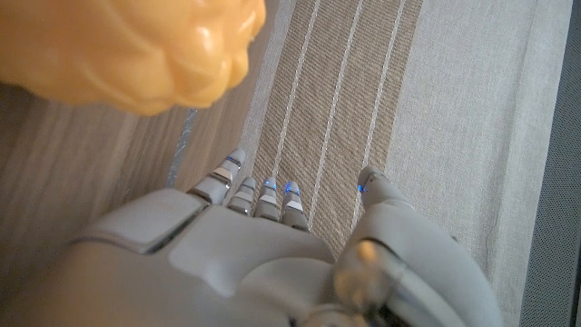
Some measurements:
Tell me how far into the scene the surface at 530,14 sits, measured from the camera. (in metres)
about 0.587 metres

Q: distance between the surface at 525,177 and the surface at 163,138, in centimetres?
about 83.8 centimetres

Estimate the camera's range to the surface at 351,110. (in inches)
about 20.4 inches

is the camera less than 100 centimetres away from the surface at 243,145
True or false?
true

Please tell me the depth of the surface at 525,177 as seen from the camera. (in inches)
about 21.7 inches

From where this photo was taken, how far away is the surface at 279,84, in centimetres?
about 50.8 centimetres

